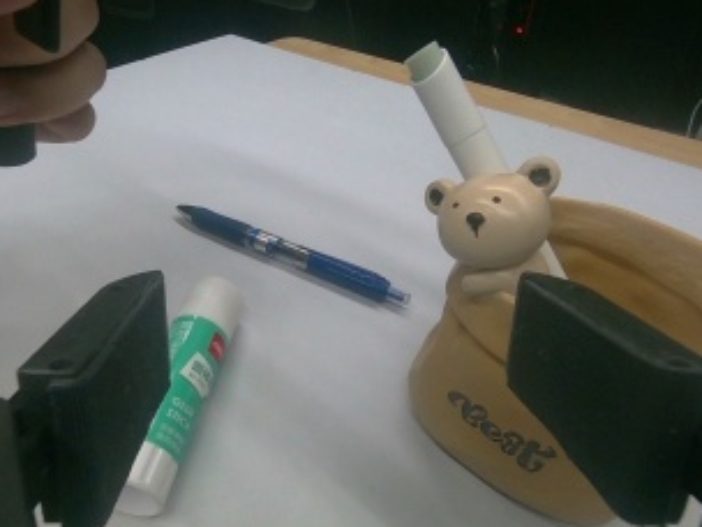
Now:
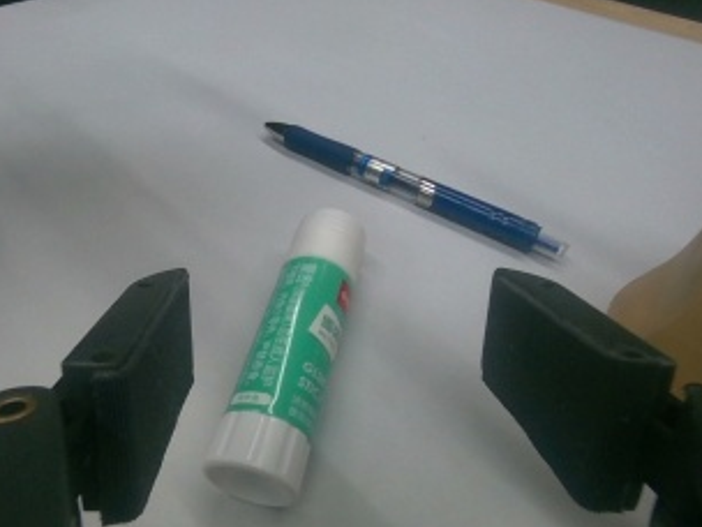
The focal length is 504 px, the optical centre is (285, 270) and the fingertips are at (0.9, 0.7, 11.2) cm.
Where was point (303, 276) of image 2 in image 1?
[181, 330]
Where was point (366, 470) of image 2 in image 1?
[226, 484]
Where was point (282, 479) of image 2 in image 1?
[152, 493]
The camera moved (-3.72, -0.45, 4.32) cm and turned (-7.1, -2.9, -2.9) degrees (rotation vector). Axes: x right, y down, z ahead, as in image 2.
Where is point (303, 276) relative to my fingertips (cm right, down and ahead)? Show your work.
Same point in image 1: (181, 330)
Lens distortion: small
Without the rotation = (181, 330) rotated by (7.1, 2.9, 2.9) degrees = (207, 262)
Disparity in x = 207 - 303 = -96 px
Pixels from centre = 207 - 285 = -78 px
Depth = (focal length · move right - pixels from centre · move ahead) / disparity = (504 · (-3.72) - (-78) · 4.32) / (-96) = (-1874.88 - (-336.96)) / (-96) = -1537.92 / (-96) = 16.0 cm
Right of the camera = (x - centre x) · depth / focal length = (303 - 285) · 16.0 / 504 = 0.6 cm
Down from the camera = (y - centre y) · depth / focal length = (276 - 270) · 16.0 / 504 = 0.2 cm
From the fingertips = (right, down, depth) - fingertips = (0.6, 0.2, 16.0) - (0.9, 0.7, 11.2) = (-0.3, -0.5, 4.8) cm
Is that point where the fingertips would close? no
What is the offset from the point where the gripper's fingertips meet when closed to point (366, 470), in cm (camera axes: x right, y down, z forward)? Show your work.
Same point in image 1: (226, 484)
Lens distortion: small
Without the rotation = (226, 484) rotated by (7.1, 2.9, 2.9) degrees = (245, 410)
Disparity in x = 245 - 366 = -121 px
Pixels from centre = 245 - 285 = -40 px
Depth = (focal length · move right - pixels from centre · move ahead) / disparity = (504 · (-3.72) - (-40) · 4.32) / (-121) = (-1874.88 - (-172.8)) / (-121) = -1702.08 / (-121) = 14.1 cm
Right of the camera = (x - centre x) · depth / focal length = (366 - 285) · 14.1 / 504 = 2.3 cm
Down from the camera = (y - centre y) · depth / focal length = (470 - 270) · 14.1 / 504 = 5.6 cm
From the fingertips = (right, down, depth) - fingertips = (2.3, 5.6, 14.1) - (0.9, 0.7, 11.2) = (1.4, 4.9, 2.9) cm
Is that point where the fingertips would close? no
